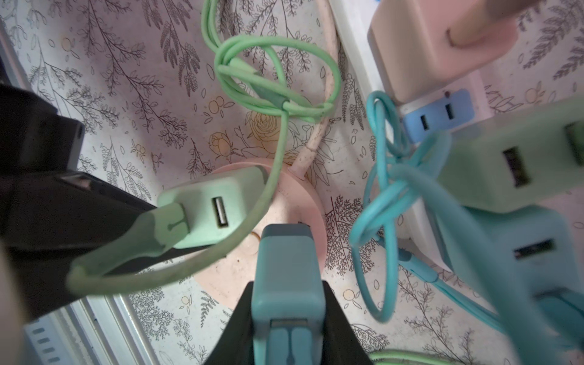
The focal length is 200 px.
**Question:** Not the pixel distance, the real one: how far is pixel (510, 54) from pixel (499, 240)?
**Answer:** Around 12.0 centimeters.

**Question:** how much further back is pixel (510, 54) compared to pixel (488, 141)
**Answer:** Around 5.7 centimeters.

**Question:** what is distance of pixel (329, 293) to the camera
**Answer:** Around 8.3 centimeters.

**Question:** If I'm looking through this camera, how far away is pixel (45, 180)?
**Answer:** Around 6.6 centimeters.

